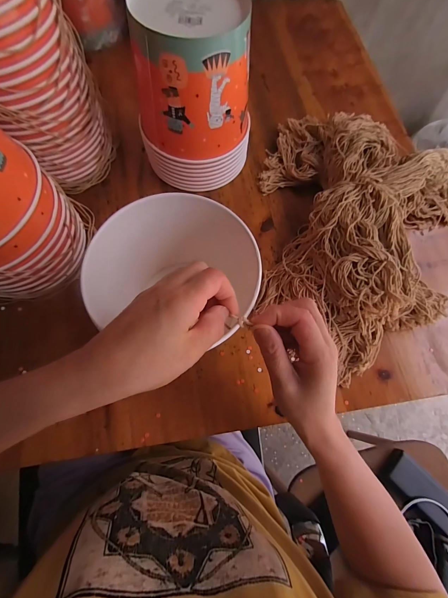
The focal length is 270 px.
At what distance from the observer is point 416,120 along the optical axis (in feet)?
3.275

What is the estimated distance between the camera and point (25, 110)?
0.321m

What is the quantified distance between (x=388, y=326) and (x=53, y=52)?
52.7cm

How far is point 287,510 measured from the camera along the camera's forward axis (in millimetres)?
433

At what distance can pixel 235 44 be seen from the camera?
0.964ft

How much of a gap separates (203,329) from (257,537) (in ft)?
0.646

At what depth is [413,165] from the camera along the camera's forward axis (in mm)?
376

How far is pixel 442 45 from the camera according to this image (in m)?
0.775

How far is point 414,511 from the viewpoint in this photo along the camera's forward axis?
546 millimetres

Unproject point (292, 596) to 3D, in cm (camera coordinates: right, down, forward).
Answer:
(5.1, 21.9, 20.2)

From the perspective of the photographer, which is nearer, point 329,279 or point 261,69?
point 329,279

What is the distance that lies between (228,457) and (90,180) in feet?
1.618

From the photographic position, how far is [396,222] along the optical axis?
0.355 m

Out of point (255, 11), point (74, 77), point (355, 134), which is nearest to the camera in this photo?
point (74, 77)

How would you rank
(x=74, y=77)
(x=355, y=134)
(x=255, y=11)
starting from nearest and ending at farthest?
(x=74, y=77) < (x=355, y=134) < (x=255, y=11)

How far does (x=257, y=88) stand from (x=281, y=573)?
2.242ft

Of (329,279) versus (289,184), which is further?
(289,184)

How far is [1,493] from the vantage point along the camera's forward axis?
0.587 m

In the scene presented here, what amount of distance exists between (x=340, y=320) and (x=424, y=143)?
90.3 cm

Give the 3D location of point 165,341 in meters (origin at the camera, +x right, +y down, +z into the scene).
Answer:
(-0.039, 0.028, 0.182)

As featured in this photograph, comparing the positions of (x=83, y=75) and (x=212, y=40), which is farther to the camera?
(x=83, y=75)

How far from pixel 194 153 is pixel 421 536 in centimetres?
80.7

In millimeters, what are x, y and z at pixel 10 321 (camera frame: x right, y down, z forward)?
(-290, 30, 367)
